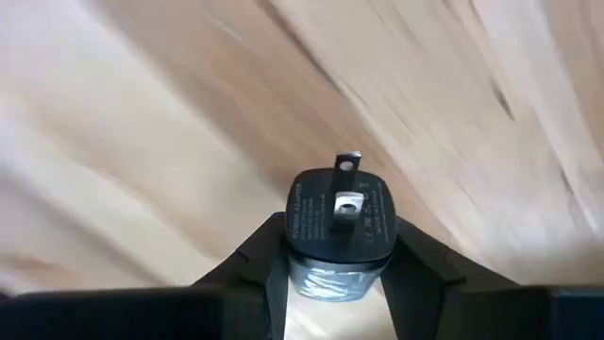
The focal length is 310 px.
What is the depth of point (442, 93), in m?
0.095
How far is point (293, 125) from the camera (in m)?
0.107
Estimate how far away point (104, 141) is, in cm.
12.0
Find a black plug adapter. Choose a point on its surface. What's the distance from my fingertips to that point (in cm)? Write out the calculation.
Where the fingertips would meet: pixel (337, 222), depth: about 10.9 cm
Black plug adapter: pixel (341, 229), depth: about 8.1 cm
Ahead = object depth - fingertip depth = 8.1 - 10.9 = -2.8 cm
Right of the fingertips: about -0.2 cm
Down from the fingertips: about -0.3 cm
Total distance = sqrt(ahead^2 + right^2 + down^2) = sqrt((-2.8)^2 + (-0.2)^2 + (-0.3)^2) = 2.8 cm
